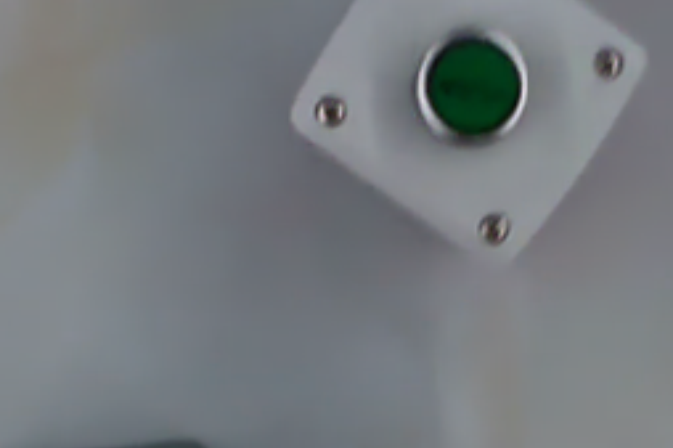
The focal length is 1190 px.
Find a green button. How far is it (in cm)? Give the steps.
Pixel: (472, 72)
Edges: (422, 87), (523, 87)
Size in the image = 523 - 422 = 101 px
True size ~ 2.5 cm
Depth = focal length * true size / size in the image = 1190 * 2.5 / 101 = 29.5 cm
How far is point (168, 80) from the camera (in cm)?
38.2
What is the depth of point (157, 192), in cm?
38.5
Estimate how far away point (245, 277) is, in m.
0.388
